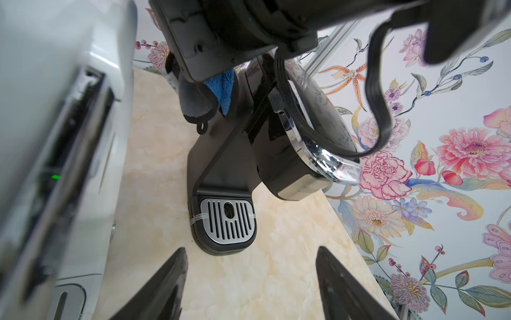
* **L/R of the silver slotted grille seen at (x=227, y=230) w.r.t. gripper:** left
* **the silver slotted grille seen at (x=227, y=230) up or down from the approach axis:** down
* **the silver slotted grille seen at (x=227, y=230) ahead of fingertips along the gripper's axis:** 13.8cm
